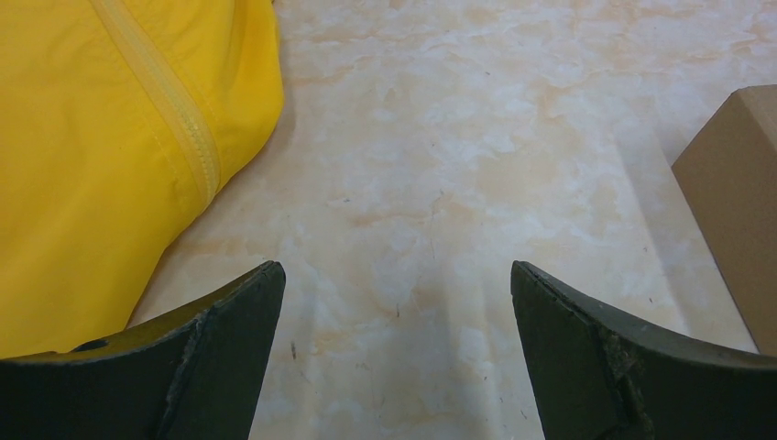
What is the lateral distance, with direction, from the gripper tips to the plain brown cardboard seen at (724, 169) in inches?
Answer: 6.4 inches right
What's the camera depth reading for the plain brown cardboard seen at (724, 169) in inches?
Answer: 7.7 inches
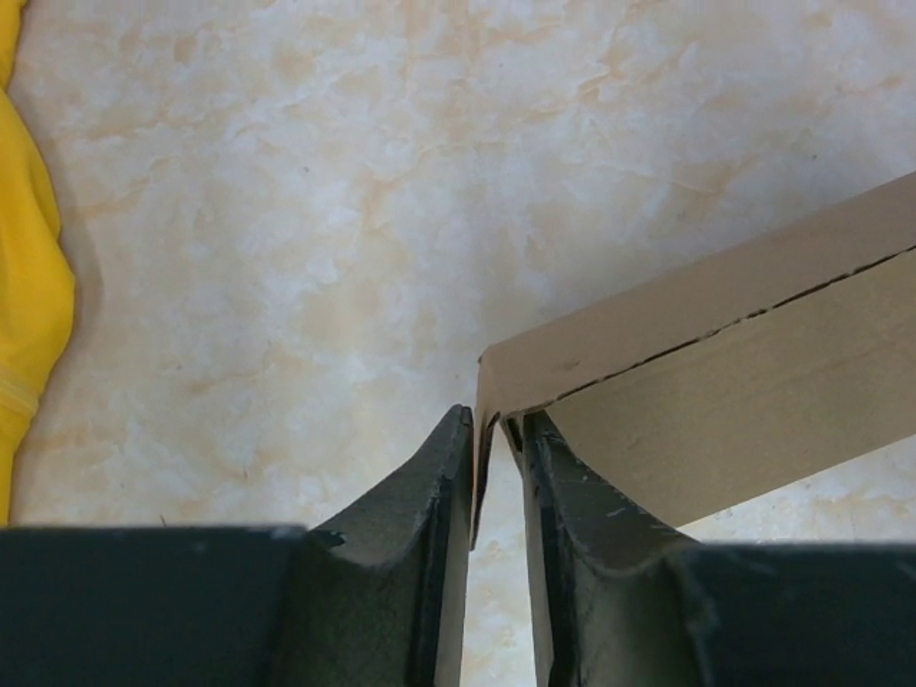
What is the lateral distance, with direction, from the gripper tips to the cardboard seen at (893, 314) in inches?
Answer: 4.1 inches right
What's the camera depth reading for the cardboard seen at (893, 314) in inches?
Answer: 6.3 inches
